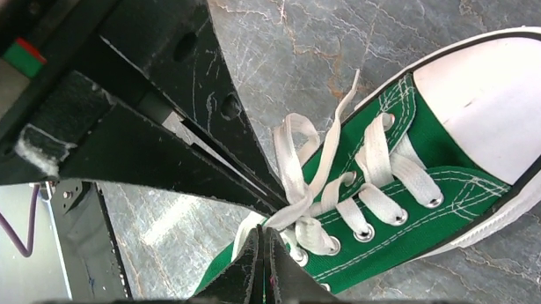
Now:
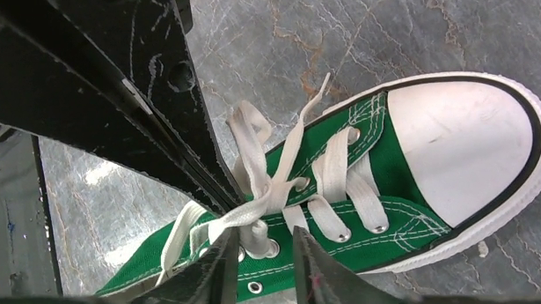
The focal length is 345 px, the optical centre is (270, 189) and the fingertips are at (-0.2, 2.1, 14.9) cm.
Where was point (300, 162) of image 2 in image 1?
[342, 158]
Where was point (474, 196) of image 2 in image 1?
[526, 147]
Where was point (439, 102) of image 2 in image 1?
[466, 67]
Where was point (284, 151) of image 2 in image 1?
[324, 152]
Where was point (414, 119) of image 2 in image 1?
[444, 89]
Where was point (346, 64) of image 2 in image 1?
[367, 61]
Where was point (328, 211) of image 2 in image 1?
[379, 196]
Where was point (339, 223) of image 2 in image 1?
[393, 205]
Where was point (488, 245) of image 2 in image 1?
out of view
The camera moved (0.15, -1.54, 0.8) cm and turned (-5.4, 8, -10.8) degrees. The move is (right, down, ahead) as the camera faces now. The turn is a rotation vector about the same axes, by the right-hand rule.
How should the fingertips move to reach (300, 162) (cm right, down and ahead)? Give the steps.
In image 1: (342, 158)
Lens distortion: small
With the camera's turn undone = (342, 158) rotated by (5.4, -8, 10.8) degrees = (301, 135)
Parallax in y = 135 - 162 = -27 px
Pixels from centre = 135 - 189 = -54 px
Depth = (focal length * move down - pixels from centre * move ahead) / parallax = (345 * (-1.54) - (-54) * 0.8) / (-27) = (-531.3 - (-43.2)) / (-27) = -488.1 / (-27) = 18.1 cm
Right of the camera = (x - centre x) * depth / focal length = (300 - 270) * 18.1 / 345 = 1.6 cm
Down from the camera = (y - centre y) * depth / focal length = (162 - 189) * 18.1 / 345 = -1.4 cm
Offset = (right, down, depth) - fingertips = (1.6, -1.4, 18.1) - (-0.2, 2.1, 14.9) = (1.8, -3.5, 3.2) cm
Would the fingertips close on that exact spot? no
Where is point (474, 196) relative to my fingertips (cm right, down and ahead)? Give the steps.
In image 1: (526, 147)
Lens distortion: small
With the camera's turn undone = (526, 147) rotated by (5.4, -8, 10.8) degrees = (466, 160)
Parallax in y = 160 - 196 = -36 px
Pixels from centre = 160 - 189 = -29 px
Depth = (focal length * move down - pixels from centre * move ahead) / parallax = (345 * (-1.54) - (-29) * 0.8) / (-36) = (-531.3 - (-23.2)) / (-36) = -508.1 / (-36) = 14.1 cm
Right of the camera = (x - centre x) * depth / focal length = (474 - 270) * 14.1 / 345 = 8.3 cm
Down from the camera = (y - centre y) * depth / focal length = (196 - 189) * 14.1 / 345 = 0.3 cm
Offset = (right, down, depth) - fingertips = (8.3, 0.3, 14.1) - (-0.2, 2.1, 14.9) = (8.5, -1.8, -0.8) cm
Would the fingertips close on that exact spot? no
